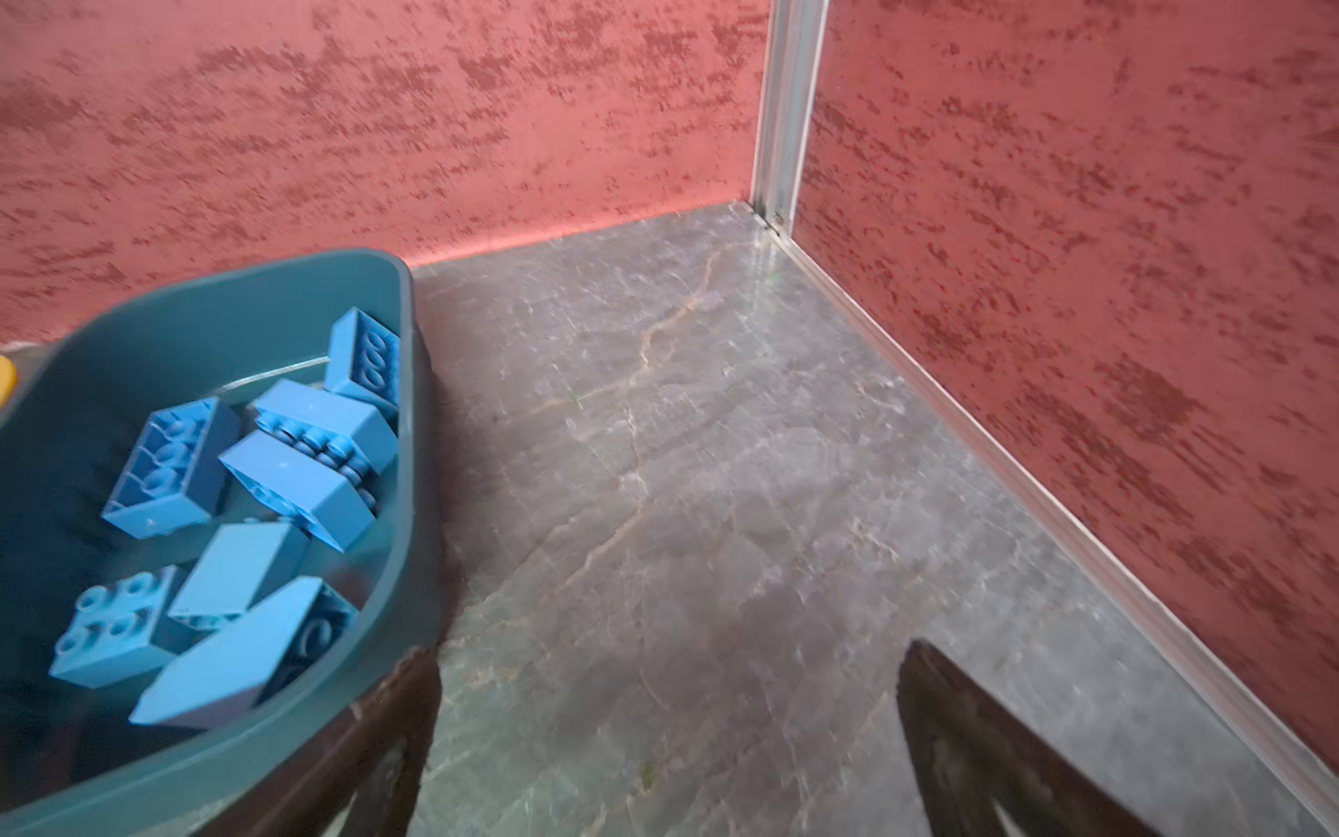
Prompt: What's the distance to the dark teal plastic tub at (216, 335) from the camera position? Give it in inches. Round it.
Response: Estimated at 11 in.

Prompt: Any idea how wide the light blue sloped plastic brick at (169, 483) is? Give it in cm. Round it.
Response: Looks like 5 cm.

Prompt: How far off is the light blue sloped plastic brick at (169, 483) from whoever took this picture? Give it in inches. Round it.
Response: Looks like 9 in.

